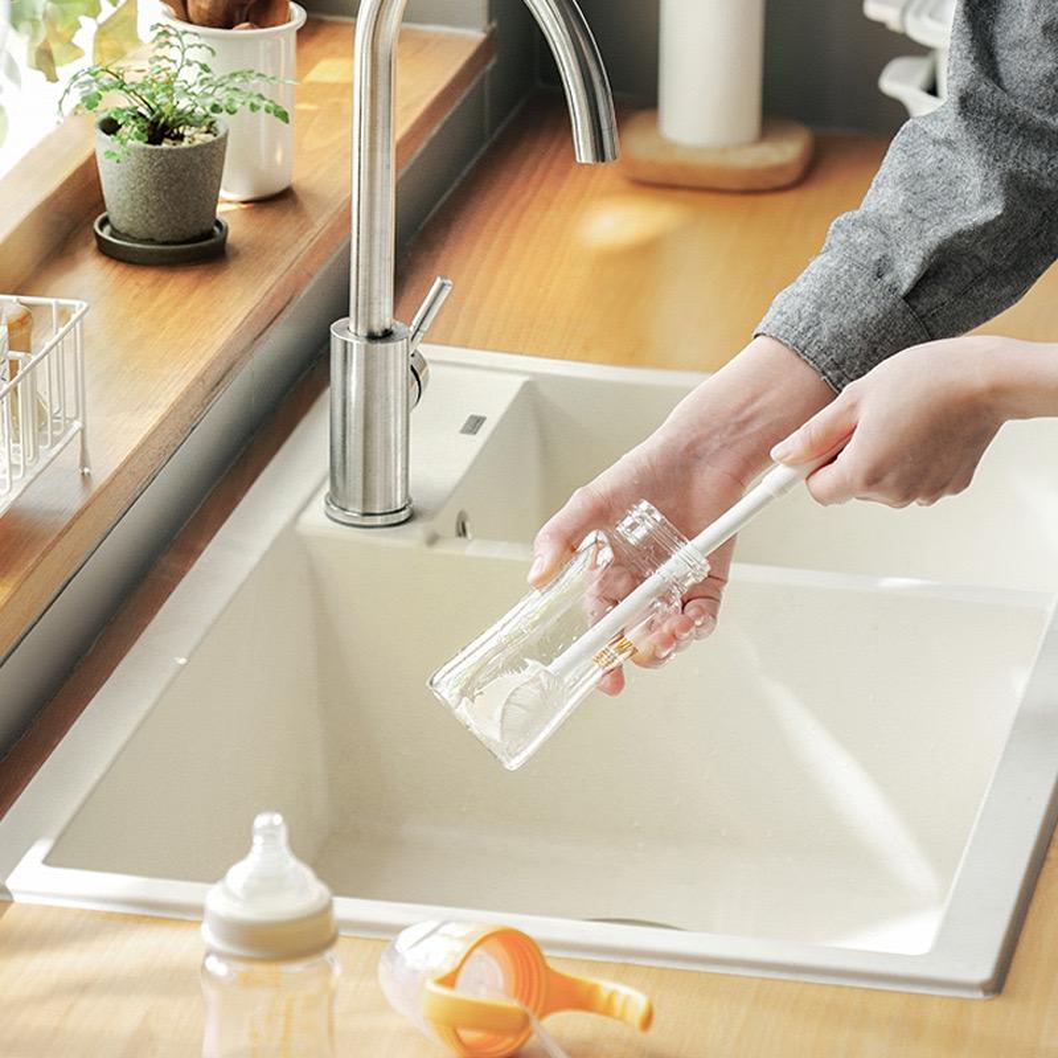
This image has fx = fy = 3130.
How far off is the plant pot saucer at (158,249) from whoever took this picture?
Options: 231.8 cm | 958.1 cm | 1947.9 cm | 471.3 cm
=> 231.8 cm
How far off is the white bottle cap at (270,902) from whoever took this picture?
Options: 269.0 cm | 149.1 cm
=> 149.1 cm
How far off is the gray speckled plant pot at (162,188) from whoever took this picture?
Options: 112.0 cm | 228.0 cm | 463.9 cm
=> 228.0 cm
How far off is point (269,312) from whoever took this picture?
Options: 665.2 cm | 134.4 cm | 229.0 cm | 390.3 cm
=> 229.0 cm
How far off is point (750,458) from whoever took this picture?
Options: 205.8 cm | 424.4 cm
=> 205.8 cm
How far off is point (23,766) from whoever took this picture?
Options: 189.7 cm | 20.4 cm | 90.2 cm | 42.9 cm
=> 189.7 cm
